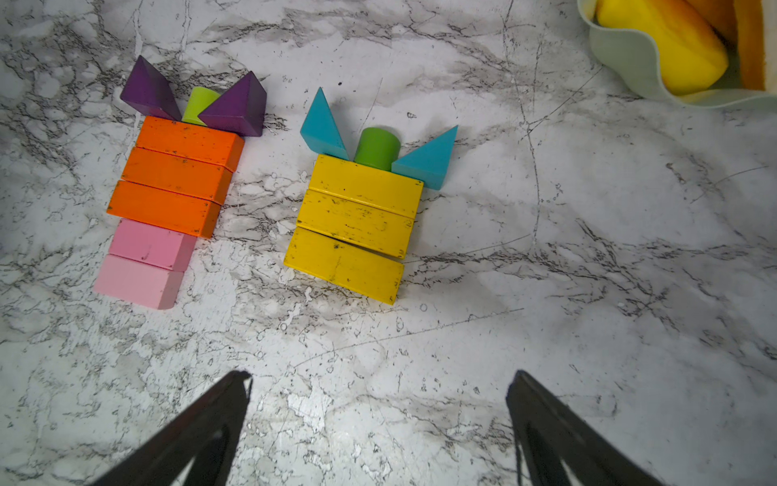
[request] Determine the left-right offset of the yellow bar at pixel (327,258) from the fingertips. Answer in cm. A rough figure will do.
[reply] 4 centimeters to the left to line up with the yellow bar at pixel (327,258).
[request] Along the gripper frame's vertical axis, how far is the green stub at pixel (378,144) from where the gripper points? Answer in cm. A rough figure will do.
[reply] The gripper's vertical error to the green stub at pixel (378,144), expressed in its own frame, is 5 centimeters up.
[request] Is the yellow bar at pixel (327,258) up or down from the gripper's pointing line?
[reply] To aim directly at the yellow bar at pixel (327,258), the end effector must shift, in its own frame, down.
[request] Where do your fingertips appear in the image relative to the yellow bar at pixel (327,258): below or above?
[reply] In the image, the fingertips are below the yellow bar at pixel (327,258).
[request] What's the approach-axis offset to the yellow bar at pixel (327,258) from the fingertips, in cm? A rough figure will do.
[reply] 12 centimeters.
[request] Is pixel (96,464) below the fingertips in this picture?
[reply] Yes.
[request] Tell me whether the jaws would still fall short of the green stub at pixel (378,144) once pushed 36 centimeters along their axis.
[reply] no
